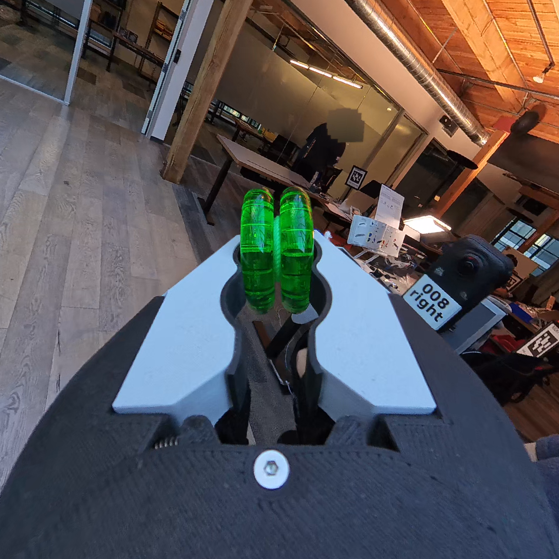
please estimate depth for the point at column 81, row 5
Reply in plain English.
Estimated at 302 centimetres.

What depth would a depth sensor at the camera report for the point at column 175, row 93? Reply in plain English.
Around 386 centimetres.

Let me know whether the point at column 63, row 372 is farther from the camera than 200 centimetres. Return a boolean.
False

